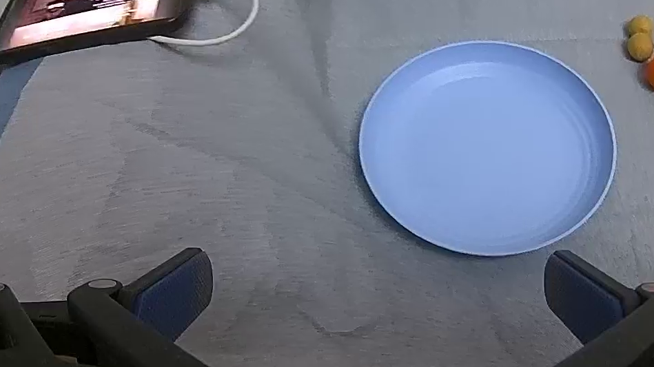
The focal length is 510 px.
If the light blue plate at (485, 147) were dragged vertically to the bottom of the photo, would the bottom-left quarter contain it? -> no
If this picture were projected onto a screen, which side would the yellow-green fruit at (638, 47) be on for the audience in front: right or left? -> right
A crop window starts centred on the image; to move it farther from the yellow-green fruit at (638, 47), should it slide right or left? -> left
